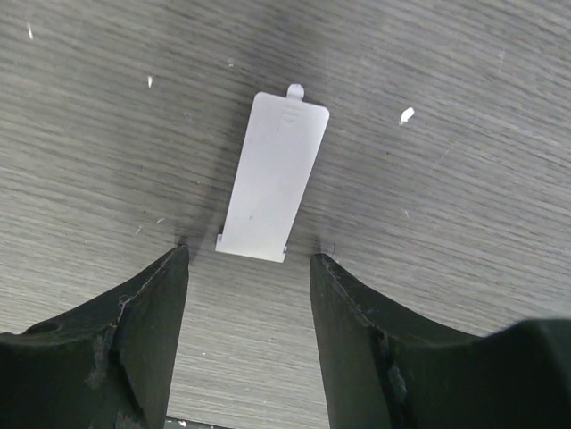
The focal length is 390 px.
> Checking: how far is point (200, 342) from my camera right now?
17.6 centimeters
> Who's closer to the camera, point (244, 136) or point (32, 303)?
point (244, 136)
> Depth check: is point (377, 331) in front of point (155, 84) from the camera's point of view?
yep
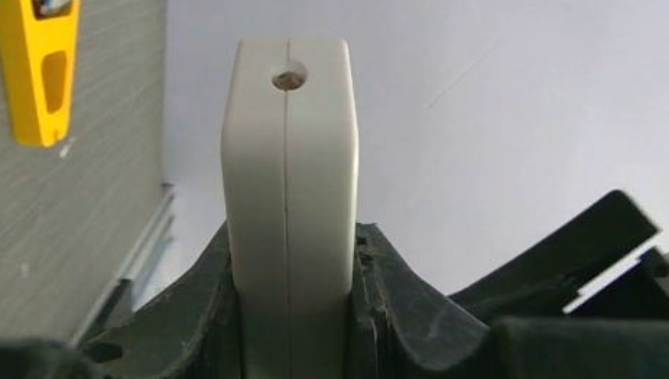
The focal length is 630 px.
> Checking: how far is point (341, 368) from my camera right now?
11.1 centimeters
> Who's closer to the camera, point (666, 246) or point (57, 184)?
point (57, 184)
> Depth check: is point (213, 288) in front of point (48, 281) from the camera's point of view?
yep
